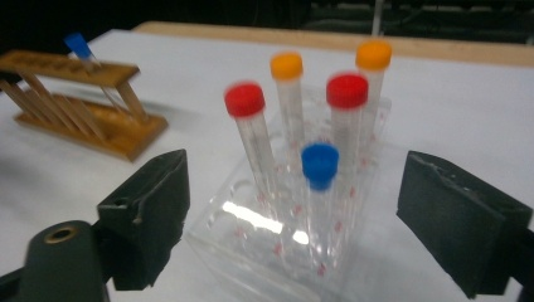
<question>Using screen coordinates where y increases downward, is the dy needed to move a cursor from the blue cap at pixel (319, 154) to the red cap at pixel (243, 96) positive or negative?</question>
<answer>negative</answer>
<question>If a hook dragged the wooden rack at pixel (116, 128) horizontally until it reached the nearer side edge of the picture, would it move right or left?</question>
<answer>left</answer>
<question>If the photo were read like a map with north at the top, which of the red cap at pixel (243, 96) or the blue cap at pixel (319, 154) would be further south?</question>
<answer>the blue cap</answer>
